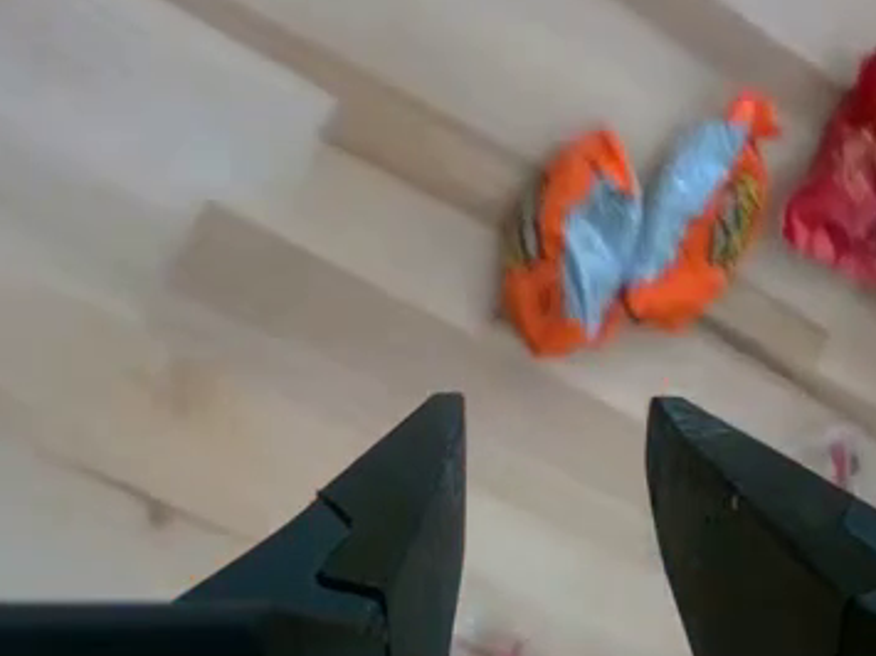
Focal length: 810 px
Splitting the image down the middle, would the left piece hold less or more of the red packet at (869,208) than the right piece? Less.
If you cut the picture in two and binned the half with the red packet at (869,208), which half, right or left, did you bin? Right.
Would cropping away the left half of the photo leave the orange-ended packet at (706,205) in it? Yes.
